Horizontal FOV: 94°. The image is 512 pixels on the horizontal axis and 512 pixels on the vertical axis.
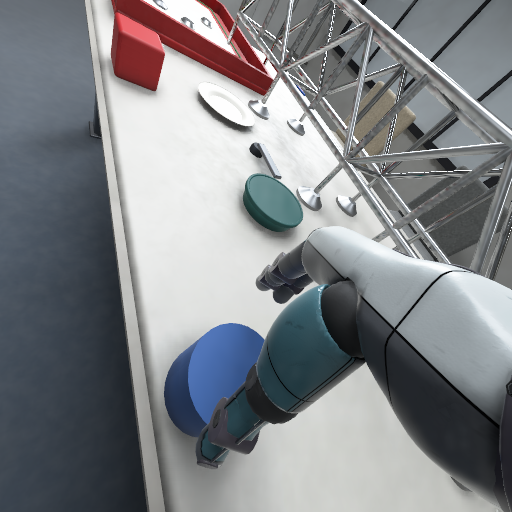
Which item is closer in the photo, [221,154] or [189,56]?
[221,154]

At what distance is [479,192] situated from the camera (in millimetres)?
1623

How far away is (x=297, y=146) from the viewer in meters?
0.901

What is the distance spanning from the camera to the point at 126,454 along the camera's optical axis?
75.3 centimetres

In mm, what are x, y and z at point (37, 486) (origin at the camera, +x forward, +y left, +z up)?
(633, 578, -610)

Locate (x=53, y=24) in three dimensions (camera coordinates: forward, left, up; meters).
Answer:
(1.732, 1.466, 1.676)

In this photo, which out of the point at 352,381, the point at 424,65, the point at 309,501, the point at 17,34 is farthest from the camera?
the point at 17,34

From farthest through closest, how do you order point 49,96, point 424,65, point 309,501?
point 49,96 > point 424,65 > point 309,501

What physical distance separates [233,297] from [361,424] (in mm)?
285

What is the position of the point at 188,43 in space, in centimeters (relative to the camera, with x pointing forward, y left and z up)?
(76.7, 21.6, 68.1)

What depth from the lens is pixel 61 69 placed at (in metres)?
1.527

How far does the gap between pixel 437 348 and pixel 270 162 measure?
63.4 centimetres

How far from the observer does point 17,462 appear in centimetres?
63.7

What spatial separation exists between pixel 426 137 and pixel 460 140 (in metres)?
2.038

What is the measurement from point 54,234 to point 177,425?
3.553ft

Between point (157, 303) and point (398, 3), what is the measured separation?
3.689 metres

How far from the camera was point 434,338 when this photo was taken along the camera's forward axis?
0.062m

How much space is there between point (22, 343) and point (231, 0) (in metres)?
3.530

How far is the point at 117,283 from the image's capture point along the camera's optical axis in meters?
1.013

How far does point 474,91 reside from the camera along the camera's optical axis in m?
1.977

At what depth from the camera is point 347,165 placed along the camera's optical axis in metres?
0.597

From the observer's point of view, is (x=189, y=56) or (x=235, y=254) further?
(x=189, y=56)

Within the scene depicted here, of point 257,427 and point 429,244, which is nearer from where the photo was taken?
point 257,427
